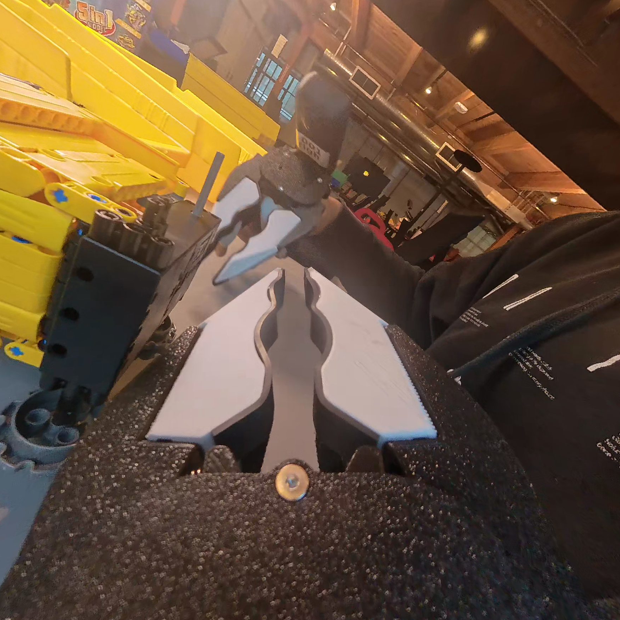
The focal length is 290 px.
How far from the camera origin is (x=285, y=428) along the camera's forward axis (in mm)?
213

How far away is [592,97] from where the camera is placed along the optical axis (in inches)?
114.06

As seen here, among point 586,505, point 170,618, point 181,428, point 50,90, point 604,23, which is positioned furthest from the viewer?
point 604,23

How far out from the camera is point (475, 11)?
285.7 cm

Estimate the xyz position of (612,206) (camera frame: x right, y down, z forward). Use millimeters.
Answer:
(3757, -1306, 3673)

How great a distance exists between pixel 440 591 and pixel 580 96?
466.3cm

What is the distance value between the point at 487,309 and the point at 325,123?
232mm

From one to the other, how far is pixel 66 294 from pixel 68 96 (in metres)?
0.26

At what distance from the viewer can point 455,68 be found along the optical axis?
323.9cm

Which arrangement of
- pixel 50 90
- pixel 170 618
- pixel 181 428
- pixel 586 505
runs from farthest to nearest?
pixel 50 90, pixel 586 505, pixel 181 428, pixel 170 618

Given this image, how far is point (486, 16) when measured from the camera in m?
2.86

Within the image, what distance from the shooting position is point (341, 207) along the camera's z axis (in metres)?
0.39

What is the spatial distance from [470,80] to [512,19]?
582 millimetres

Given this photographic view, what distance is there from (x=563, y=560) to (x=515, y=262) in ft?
0.93

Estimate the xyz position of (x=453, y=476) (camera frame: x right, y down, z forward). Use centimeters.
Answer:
(2.8, 3.3, 5.9)

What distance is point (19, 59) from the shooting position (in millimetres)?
223

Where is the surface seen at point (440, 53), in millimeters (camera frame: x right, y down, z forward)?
(1453, -2894, 3178)

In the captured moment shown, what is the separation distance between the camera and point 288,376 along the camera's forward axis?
0.849 feet

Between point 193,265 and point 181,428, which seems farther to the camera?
point 193,265

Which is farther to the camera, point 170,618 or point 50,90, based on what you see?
point 50,90

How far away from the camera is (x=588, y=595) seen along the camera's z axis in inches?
4.93

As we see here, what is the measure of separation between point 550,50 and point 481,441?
14.263ft
